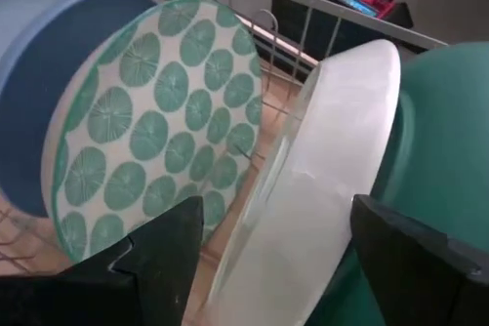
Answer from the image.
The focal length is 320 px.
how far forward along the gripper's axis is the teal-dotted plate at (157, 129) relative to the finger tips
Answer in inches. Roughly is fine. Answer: 4 inches
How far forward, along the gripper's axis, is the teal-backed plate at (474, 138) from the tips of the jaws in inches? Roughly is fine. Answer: 1 inch
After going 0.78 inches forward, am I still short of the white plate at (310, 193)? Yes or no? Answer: no
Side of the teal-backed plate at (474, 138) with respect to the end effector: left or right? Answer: right
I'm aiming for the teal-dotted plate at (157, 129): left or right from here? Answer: left
